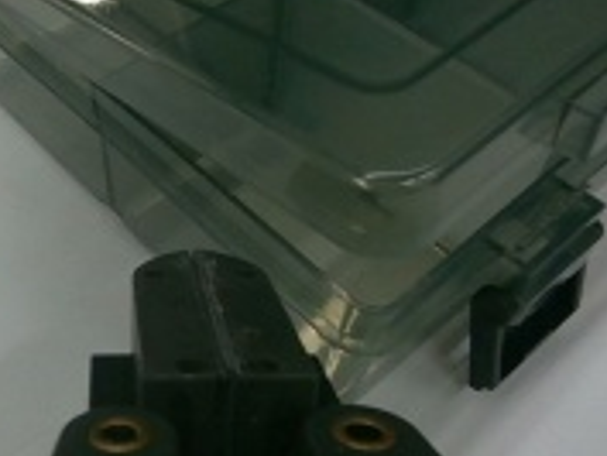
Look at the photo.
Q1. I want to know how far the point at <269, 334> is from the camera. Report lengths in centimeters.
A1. 8.5

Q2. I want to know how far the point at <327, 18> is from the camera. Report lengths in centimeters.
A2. 15.2

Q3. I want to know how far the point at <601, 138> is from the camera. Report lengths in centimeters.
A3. 13.8

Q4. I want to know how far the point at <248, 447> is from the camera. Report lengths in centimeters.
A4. 7.8

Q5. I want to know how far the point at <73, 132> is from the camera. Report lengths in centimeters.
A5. 15.0

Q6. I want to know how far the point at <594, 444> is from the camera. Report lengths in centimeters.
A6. 14.4

